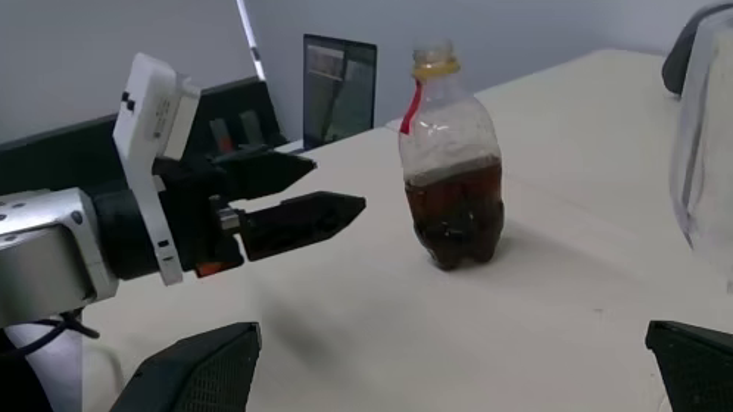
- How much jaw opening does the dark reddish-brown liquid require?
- ~2.6 inches
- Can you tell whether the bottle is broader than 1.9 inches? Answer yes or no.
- yes
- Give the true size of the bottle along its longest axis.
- ~5.7 inches
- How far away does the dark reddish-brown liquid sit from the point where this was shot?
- ~15.5 inches
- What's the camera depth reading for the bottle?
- ~15.0 inches
